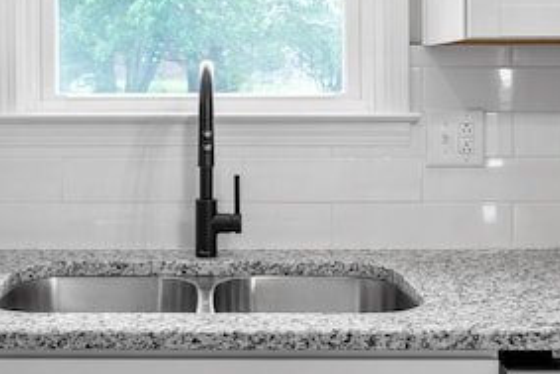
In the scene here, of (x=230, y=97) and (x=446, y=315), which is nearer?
(x=446, y=315)

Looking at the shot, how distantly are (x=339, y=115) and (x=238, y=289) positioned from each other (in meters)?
0.47

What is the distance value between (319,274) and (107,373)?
0.67 metres

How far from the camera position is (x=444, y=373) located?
1494 millimetres

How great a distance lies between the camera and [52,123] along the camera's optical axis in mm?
2049

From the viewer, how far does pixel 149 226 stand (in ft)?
6.90

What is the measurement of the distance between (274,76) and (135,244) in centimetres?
52

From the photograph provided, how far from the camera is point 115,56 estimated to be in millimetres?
2114

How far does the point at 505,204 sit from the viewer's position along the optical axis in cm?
216

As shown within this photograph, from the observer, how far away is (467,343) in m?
1.47

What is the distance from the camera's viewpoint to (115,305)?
1.98 meters

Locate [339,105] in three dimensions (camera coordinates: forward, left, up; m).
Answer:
(2.15, -0.14, 0.20)

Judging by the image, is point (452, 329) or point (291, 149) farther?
point (291, 149)

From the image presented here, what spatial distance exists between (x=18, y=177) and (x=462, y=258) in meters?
1.04

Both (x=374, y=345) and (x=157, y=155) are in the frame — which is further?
(x=157, y=155)

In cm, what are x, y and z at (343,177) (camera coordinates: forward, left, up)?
(213, -15, 3)

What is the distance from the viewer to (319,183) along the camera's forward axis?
2124 mm

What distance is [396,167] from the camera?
7.01 ft

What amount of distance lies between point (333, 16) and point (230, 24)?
0.25m

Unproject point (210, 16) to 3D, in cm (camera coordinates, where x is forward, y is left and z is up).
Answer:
(212, 17, 41)

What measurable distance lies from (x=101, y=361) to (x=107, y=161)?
723 mm
